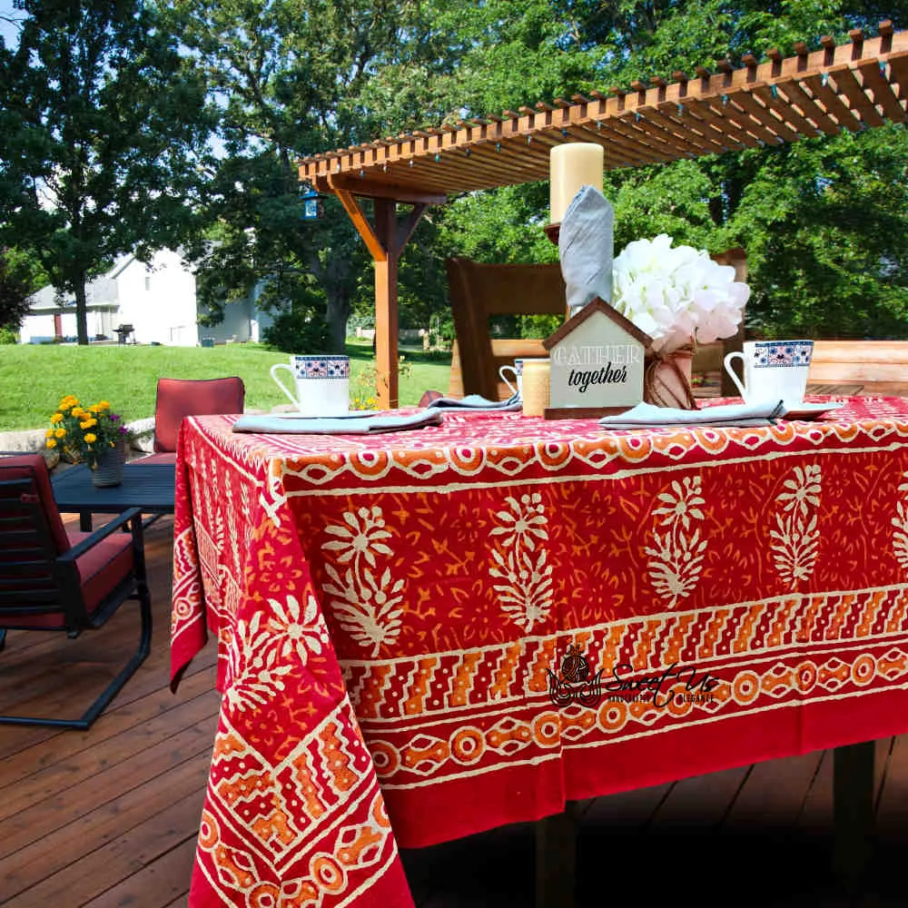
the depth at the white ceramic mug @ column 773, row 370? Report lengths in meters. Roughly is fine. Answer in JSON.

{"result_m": 1.70}

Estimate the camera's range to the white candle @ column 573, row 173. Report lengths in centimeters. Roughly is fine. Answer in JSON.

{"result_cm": 180}

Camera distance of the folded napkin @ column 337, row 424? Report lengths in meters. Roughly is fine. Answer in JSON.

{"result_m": 1.61}

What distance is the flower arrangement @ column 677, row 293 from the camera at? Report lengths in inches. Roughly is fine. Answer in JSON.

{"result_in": 68}

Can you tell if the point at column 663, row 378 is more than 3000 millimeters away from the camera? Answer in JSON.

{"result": false}

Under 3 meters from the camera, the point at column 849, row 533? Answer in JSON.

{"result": true}

